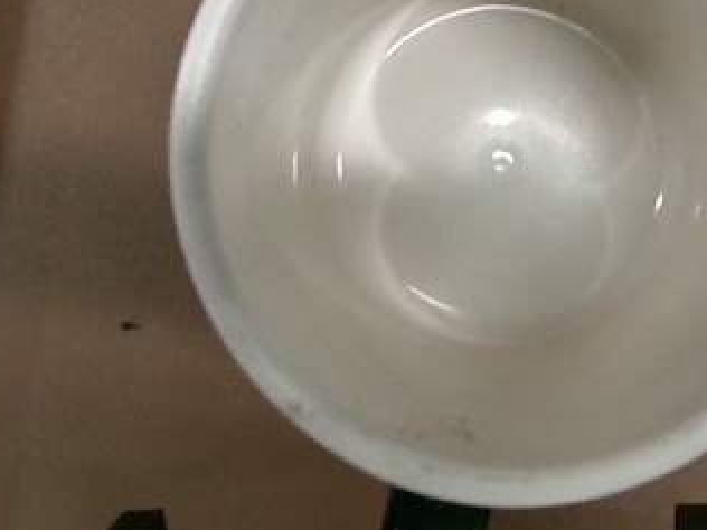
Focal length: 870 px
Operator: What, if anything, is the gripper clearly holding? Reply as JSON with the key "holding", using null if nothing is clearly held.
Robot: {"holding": null}
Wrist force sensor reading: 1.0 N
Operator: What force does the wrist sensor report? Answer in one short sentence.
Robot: The wrist sensor reports a force of 1.0 N.
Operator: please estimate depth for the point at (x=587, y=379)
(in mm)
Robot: 158
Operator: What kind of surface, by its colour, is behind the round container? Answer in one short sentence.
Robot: The round container is in front of a brown surface.
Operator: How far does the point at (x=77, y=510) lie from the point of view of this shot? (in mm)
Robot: 225
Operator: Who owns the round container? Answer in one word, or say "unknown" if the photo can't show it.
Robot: Unknown
